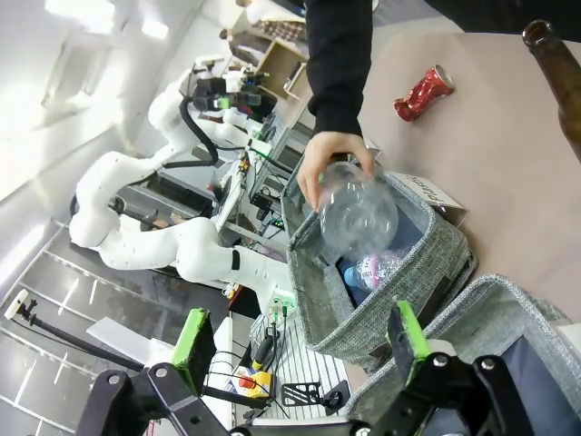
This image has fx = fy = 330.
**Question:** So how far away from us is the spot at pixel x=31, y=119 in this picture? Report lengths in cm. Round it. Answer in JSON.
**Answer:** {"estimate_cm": 224}

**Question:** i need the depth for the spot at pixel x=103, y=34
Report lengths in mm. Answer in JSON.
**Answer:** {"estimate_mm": 2630}

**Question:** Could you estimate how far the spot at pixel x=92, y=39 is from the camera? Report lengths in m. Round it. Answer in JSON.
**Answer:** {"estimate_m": 2.50}

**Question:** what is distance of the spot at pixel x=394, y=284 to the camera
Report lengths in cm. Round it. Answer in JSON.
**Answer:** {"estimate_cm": 33}

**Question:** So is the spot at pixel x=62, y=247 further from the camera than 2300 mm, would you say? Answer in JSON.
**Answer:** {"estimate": true}

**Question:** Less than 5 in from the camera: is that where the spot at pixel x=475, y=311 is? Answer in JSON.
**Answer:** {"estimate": false}

